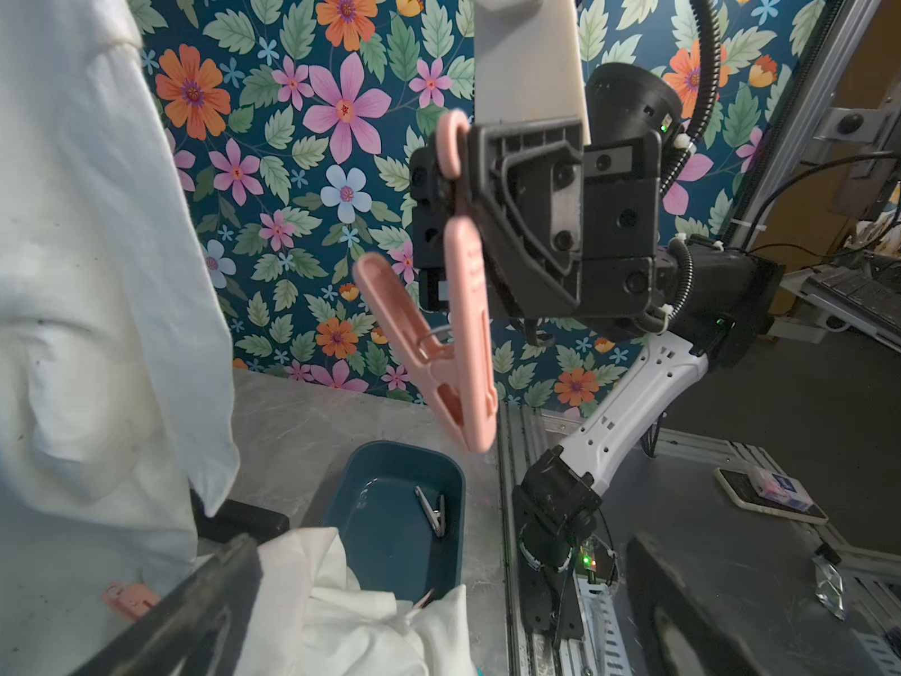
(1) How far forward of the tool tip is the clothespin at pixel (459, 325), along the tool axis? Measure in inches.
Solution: about 0.7 in
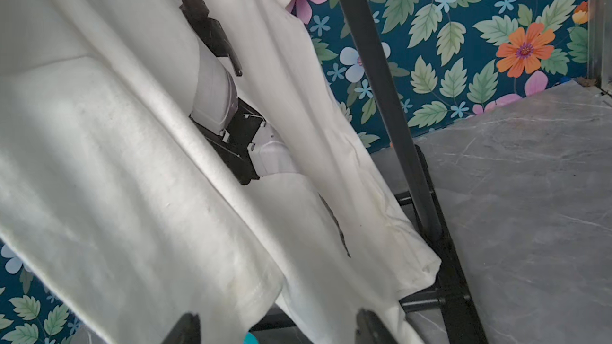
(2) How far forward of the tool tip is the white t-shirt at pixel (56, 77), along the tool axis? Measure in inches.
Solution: about 3.2 in
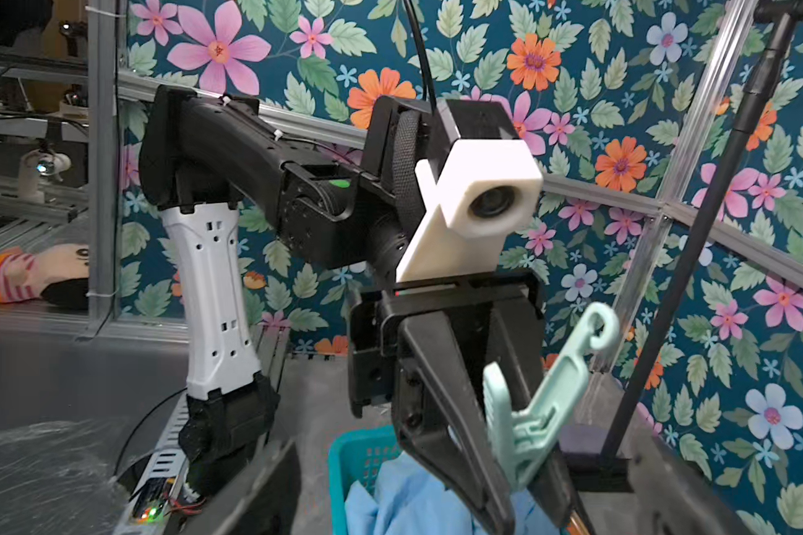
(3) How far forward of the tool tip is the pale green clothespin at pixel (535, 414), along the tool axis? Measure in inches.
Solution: about 1.6 in
